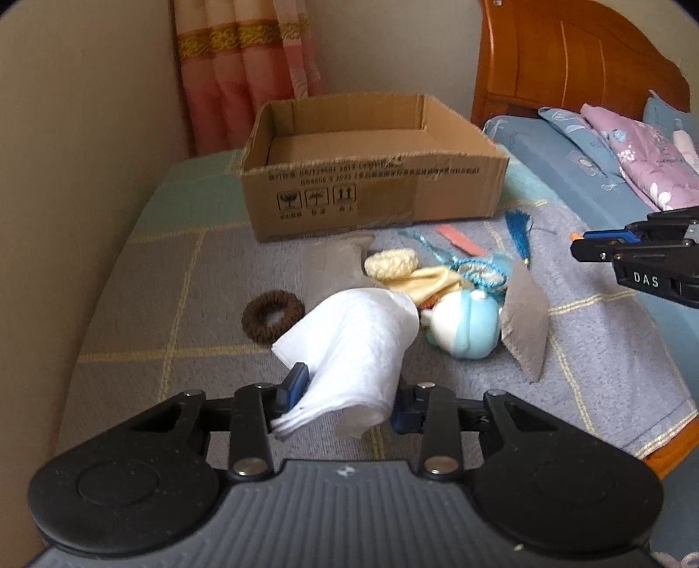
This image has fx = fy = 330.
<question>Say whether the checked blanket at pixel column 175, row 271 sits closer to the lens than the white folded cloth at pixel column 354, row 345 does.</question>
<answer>No</answer>
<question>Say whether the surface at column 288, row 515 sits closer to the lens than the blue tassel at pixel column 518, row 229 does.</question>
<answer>Yes</answer>
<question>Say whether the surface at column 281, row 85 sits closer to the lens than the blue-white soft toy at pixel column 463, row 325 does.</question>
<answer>No</answer>
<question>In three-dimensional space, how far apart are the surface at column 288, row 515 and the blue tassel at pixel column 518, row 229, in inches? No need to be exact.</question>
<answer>13 in</answer>
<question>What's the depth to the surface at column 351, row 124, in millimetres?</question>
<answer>454 mm</answer>
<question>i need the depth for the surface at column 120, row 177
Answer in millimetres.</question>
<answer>339 mm</answer>
